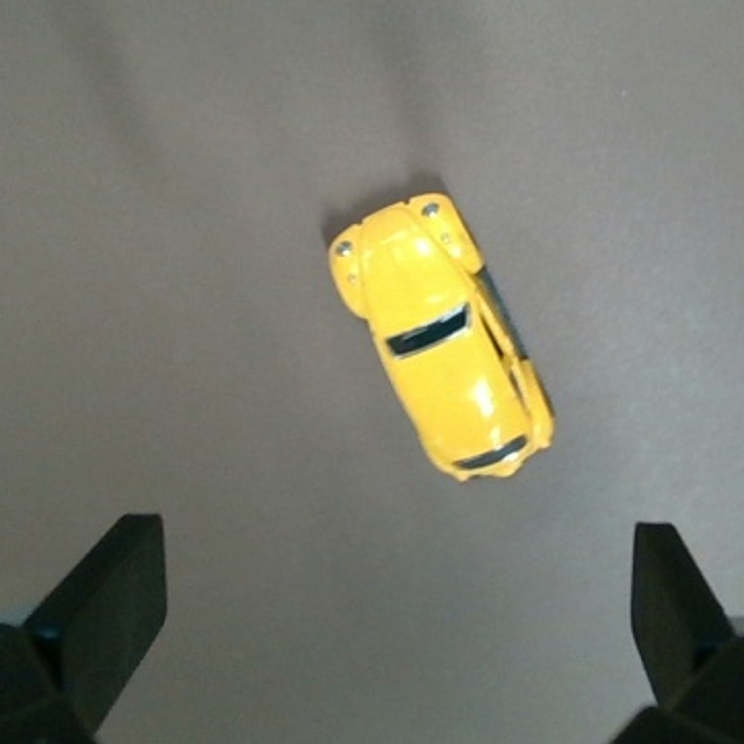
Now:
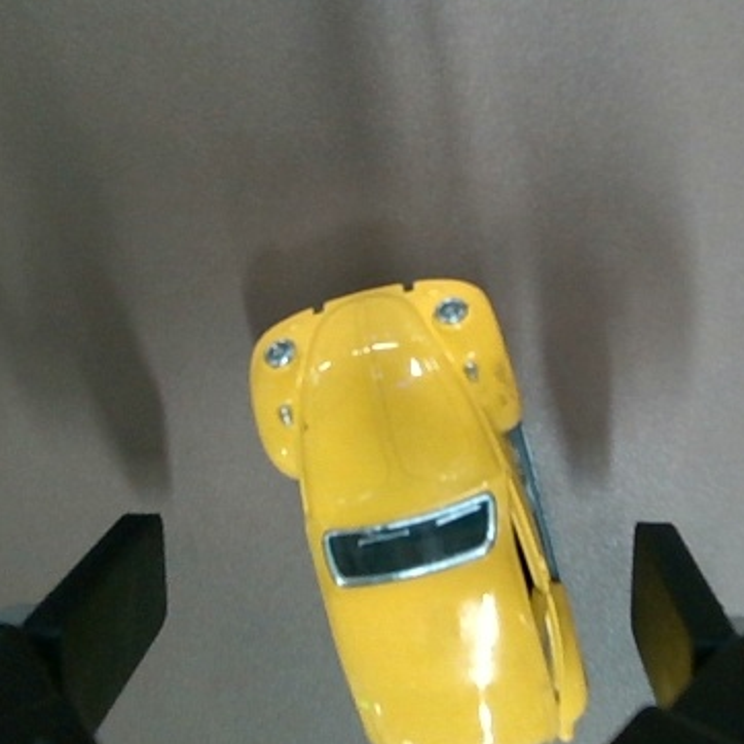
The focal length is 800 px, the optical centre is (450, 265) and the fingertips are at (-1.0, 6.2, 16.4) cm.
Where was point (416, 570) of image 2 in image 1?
[433, 345]
